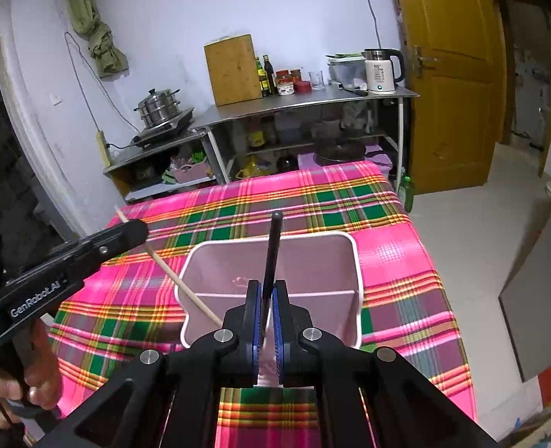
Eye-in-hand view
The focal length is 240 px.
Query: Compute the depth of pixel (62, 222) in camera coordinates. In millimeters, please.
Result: 1406 millimeters
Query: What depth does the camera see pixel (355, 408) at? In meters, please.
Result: 0.047 meters
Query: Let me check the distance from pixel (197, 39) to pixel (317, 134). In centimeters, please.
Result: 103.2 centimeters
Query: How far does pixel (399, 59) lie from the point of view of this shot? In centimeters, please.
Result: 84.7 centimeters
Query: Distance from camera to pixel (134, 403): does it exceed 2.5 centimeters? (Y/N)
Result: Y
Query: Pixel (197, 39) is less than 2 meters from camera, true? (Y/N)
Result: Y
